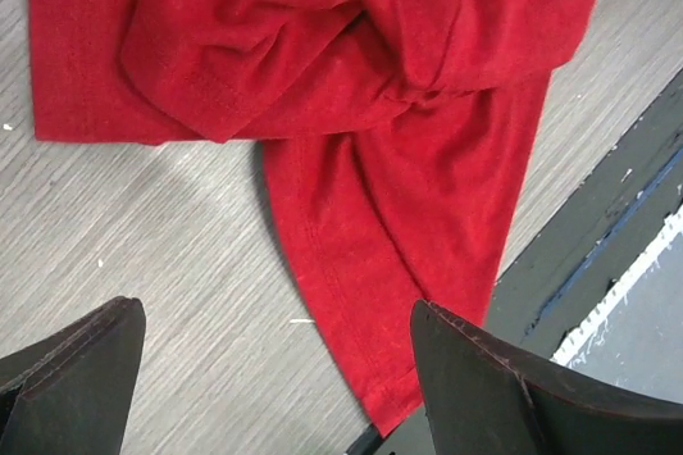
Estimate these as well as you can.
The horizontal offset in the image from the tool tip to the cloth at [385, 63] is 5 centimetres to the right.
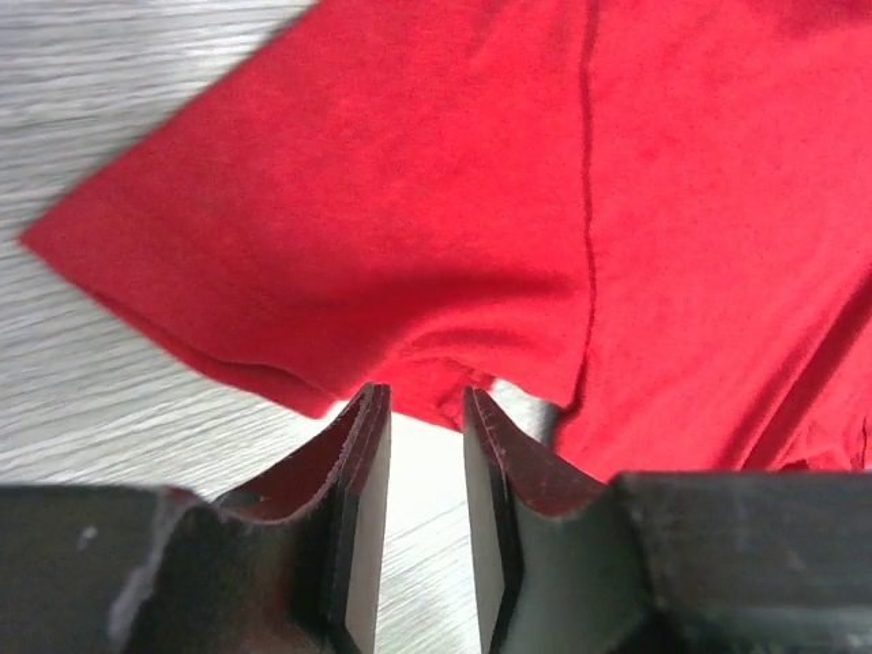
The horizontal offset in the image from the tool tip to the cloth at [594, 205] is 7 centimetres to the right.
